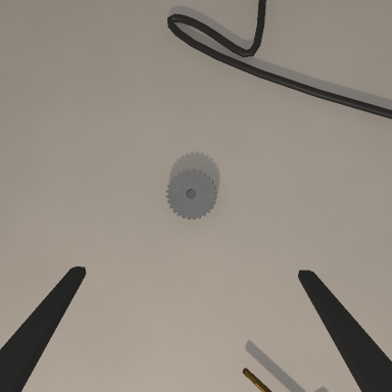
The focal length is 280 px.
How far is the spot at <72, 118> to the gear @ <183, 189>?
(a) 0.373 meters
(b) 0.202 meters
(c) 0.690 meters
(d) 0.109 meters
(d)

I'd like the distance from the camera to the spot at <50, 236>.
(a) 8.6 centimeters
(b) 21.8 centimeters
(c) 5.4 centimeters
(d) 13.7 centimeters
(b)

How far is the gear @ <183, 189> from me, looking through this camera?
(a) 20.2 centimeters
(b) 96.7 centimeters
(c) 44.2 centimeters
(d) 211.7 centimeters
(a)

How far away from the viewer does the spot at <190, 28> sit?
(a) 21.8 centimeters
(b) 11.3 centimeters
(a)

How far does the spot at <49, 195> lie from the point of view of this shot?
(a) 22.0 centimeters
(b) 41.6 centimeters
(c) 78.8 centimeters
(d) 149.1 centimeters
(a)

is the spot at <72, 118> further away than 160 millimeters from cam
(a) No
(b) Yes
(b)

